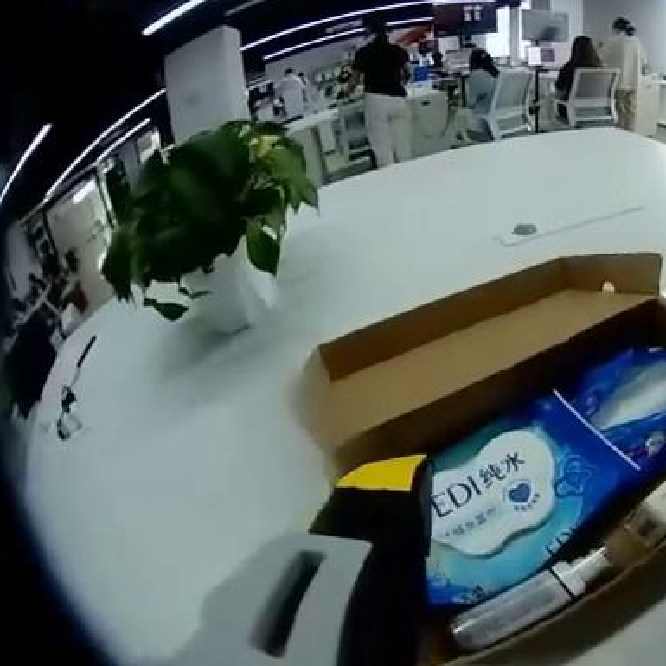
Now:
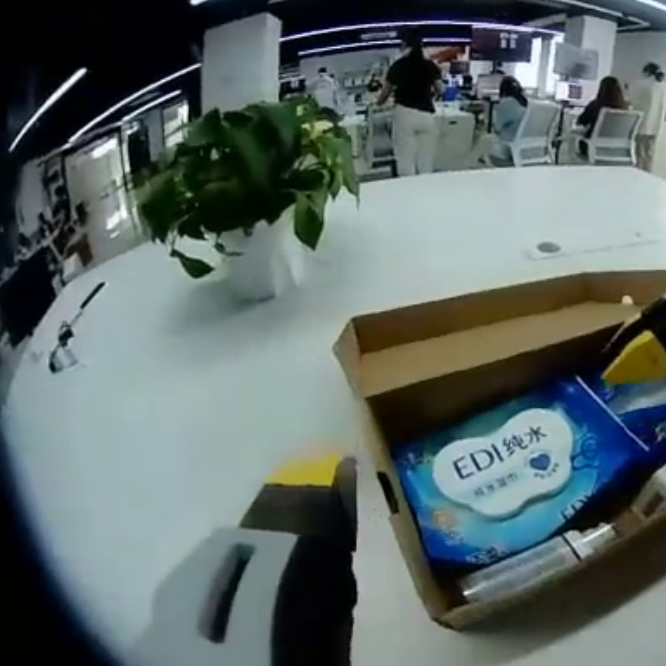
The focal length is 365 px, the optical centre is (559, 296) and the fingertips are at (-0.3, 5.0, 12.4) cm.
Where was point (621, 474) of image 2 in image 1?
[609, 501]
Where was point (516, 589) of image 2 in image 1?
[505, 628]
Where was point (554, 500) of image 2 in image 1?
[538, 533]
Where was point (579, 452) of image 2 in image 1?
[562, 477]
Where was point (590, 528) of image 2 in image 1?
[579, 557]
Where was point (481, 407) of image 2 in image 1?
[456, 434]
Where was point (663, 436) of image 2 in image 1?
[654, 451]
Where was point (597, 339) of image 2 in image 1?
[576, 343]
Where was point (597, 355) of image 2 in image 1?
[575, 362]
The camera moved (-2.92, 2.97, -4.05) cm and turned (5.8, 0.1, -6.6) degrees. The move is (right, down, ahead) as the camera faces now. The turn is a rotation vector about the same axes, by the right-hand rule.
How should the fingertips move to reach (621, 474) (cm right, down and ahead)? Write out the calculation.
Match in image 1: (609, 501)
Lens distortion: too large to triangulate
Depth by eye ~ 24.5 cm
Right of the camera ~ 4.6 cm
Down from the camera ~ 13.2 cm
Offset = (right, down, depth) - fingertips = (4.6, 13.2, 24.5) - (-0.3, 5.0, 12.4) = (4.9, 8.2, 12.1) cm
Is that point where the fingertips would close? no
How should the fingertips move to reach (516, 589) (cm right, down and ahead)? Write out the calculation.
Match in image 1: (505, 628)
Lens distortion: too large to triangulate
Depth by eye ~ 17.0 cm
Right of the camera ~ -2.6 cm
Down from the camera ~ 17.9 cm
Offset = (right, down, depth) - fingertips = (-2.6, 17.9, 17.0) - (-0.3, 5.0, 12.4) = (-2.3, 12.9, 4.6) cm
Is that point where the fingertips would close? no
